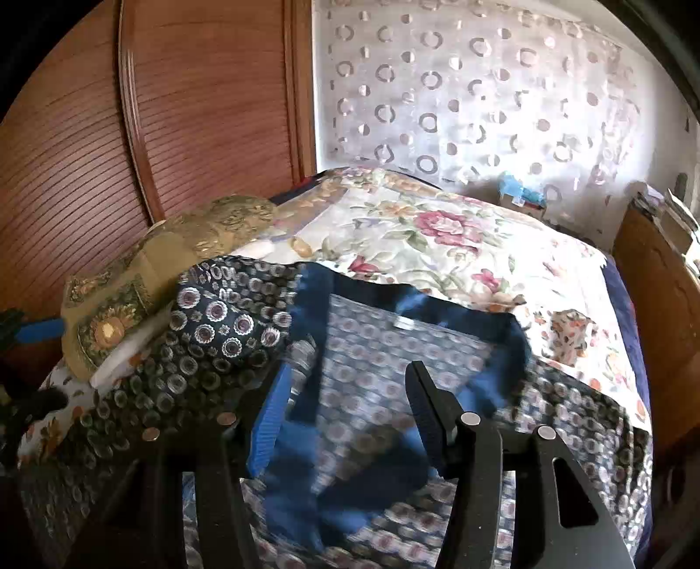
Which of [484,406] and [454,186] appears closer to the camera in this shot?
[484,406]

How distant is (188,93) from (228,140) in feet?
0.801

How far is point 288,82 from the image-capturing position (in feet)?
2.732

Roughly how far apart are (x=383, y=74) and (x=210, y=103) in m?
1.382

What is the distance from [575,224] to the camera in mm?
1365

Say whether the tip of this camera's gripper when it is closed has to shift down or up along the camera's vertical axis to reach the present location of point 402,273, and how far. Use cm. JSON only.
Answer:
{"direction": "up", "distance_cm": 10.8}

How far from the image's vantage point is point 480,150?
1.468 meters

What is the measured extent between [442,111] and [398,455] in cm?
192.7

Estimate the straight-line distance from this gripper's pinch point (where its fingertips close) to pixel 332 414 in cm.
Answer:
6.2

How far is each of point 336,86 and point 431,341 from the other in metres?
2.113

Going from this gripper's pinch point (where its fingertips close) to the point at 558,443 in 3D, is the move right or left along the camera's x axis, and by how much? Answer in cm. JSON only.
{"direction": "right", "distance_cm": 6.1}

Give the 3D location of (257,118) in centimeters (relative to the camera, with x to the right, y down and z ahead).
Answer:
(-33.7, -67.3, 81.0)

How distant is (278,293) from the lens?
0.240 m

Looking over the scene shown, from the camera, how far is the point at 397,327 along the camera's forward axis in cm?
23.1

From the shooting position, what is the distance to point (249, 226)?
0.293m

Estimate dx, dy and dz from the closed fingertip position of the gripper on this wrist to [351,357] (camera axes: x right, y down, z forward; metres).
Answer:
(0.001, 0.007, 0.080)

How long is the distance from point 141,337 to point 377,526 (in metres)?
0.239

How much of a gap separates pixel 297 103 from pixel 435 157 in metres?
1.103

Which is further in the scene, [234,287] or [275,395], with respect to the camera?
[234,287]

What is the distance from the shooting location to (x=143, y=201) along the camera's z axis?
578 mm

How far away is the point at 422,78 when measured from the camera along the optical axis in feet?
4.273

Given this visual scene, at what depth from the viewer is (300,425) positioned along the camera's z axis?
16.7 cm

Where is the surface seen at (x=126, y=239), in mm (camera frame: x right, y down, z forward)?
(-627, -174, 570)

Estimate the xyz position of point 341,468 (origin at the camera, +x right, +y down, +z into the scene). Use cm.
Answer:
(-0.4, 10.2, 14.5)

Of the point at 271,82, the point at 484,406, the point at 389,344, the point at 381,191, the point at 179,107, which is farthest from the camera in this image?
the point at 381,191

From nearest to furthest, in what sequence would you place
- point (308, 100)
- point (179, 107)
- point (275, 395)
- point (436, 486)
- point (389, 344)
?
point (275, 395) < point (436, 486) < point (389, 344) < point (179, 107) < point (308, 100)

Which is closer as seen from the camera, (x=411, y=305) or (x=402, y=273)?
(x=411, y=305)
